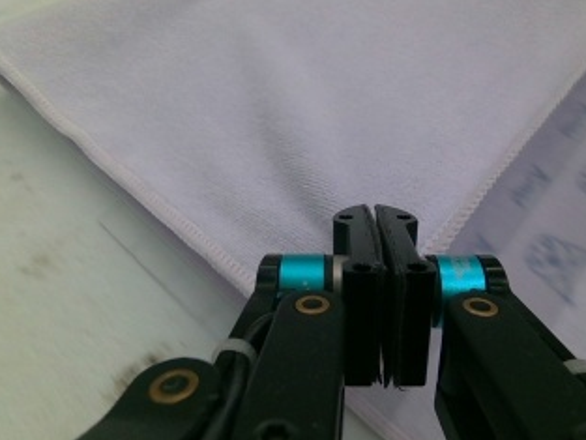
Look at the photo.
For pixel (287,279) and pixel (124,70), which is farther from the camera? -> Farther: pixel (124,70)
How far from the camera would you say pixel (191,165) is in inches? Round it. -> I'd estimate 7 inches.
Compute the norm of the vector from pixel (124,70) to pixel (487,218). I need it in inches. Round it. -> 8 inches or so.
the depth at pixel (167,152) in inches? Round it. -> I'd say 8 inches.
